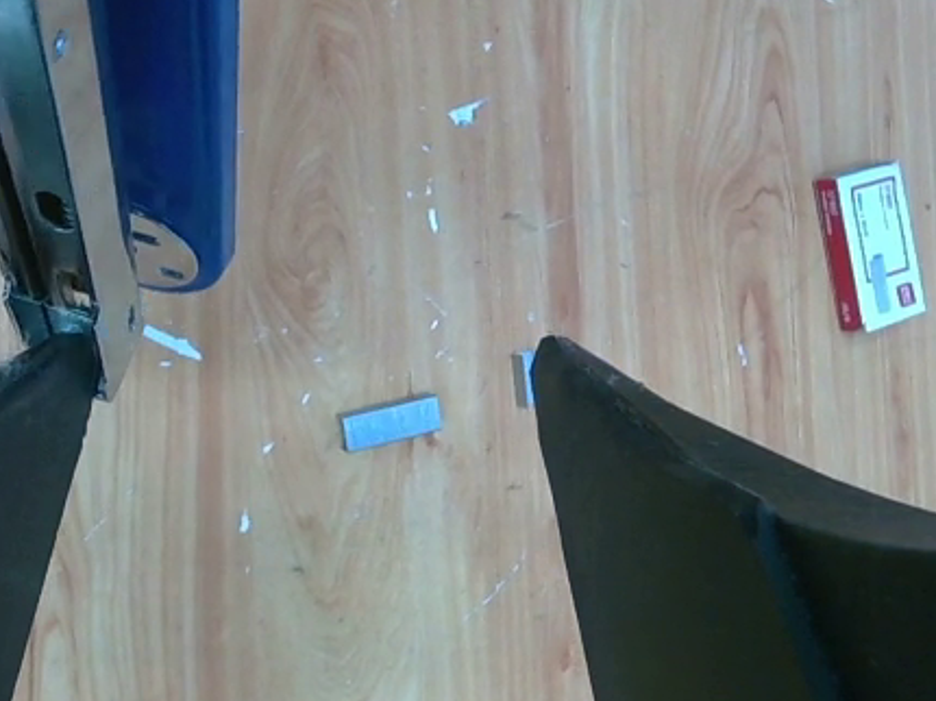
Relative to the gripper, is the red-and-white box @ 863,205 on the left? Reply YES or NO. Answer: NO
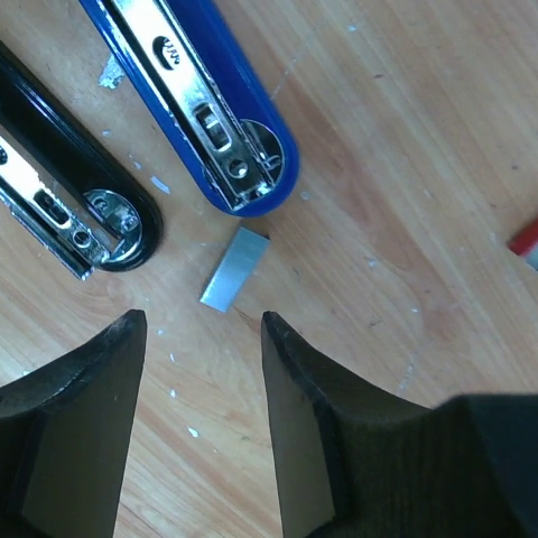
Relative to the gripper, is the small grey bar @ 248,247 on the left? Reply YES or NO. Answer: NO
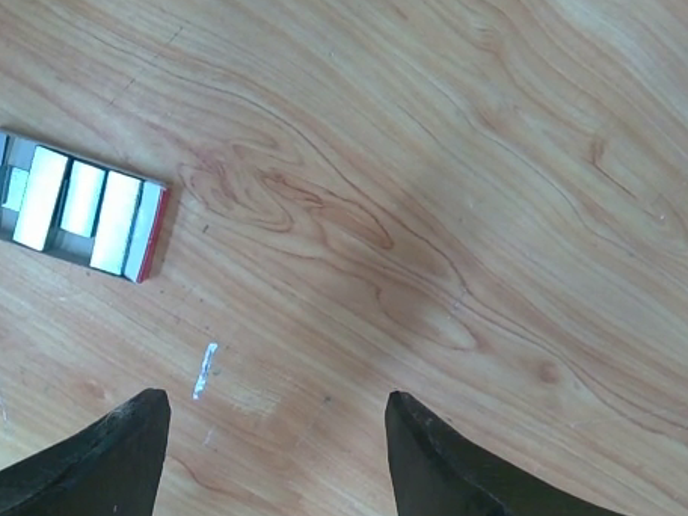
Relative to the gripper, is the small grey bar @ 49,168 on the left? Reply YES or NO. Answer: YES
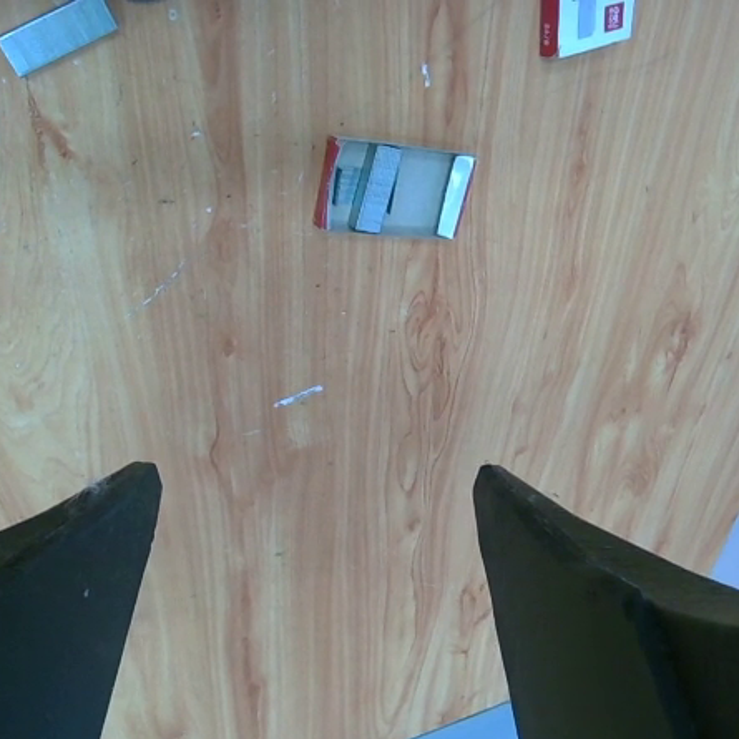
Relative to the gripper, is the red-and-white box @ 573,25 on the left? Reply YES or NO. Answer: NO
